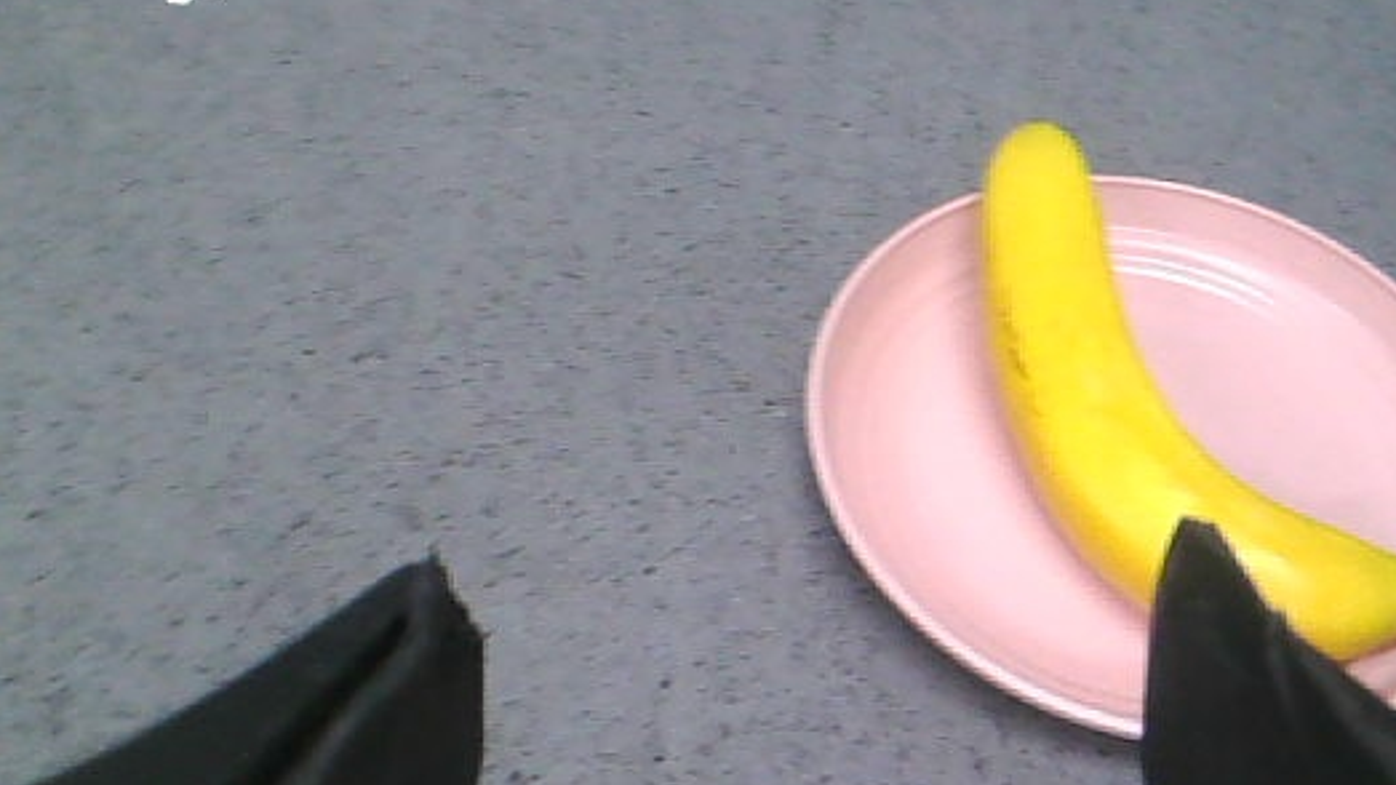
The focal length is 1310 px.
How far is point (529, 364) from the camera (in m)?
0.390
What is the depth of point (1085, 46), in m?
0.518
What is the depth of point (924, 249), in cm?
40.5
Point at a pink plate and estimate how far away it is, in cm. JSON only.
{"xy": [1287, 351], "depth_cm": 40.8}
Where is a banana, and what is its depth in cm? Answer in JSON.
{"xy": [1117, 465], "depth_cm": 33.0}
